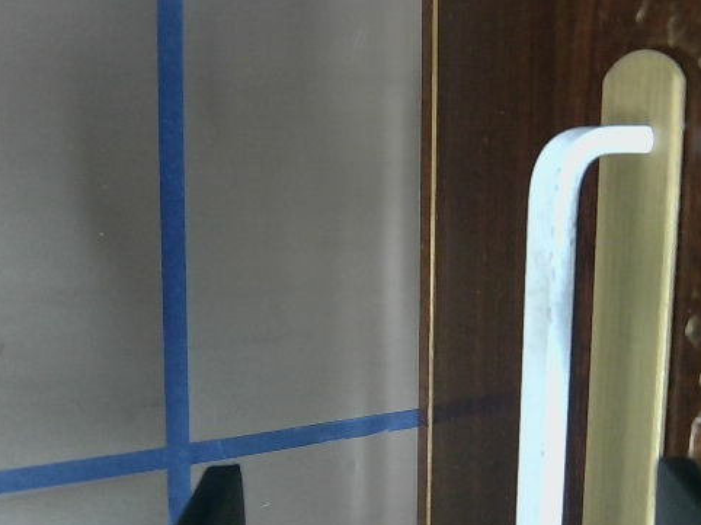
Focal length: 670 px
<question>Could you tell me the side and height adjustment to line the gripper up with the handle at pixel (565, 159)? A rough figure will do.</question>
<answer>32 millimeters right; 75 millimeters up</answer>
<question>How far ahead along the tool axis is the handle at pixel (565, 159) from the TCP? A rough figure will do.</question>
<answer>24 millimeters</answer>
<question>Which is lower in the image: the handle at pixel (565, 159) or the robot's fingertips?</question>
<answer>the robot's fingertips</answer>
